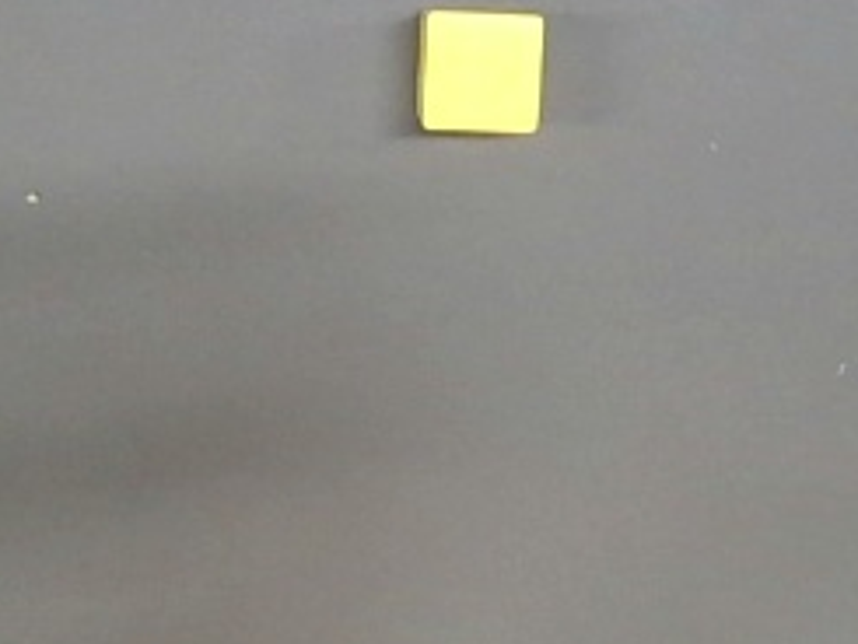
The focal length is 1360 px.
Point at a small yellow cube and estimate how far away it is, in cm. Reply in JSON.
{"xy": [481, 54], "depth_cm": 57.4}
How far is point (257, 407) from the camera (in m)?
0.648
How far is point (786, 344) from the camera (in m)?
0.657
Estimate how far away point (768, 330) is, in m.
0.654
